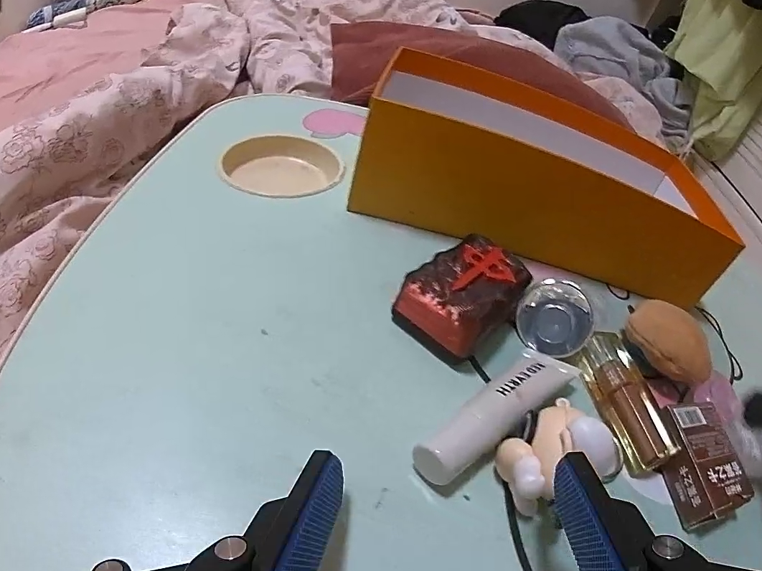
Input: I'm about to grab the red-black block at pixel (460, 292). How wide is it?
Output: Approximately 3.8 cm.
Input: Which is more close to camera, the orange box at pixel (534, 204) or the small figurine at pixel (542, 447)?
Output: The small figurine.
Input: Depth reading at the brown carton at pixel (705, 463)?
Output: Approximately 16.5 cm.
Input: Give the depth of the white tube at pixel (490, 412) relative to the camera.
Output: Approximately 15.1 cm.
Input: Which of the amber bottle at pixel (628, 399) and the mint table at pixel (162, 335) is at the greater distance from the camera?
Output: The amber bottle.
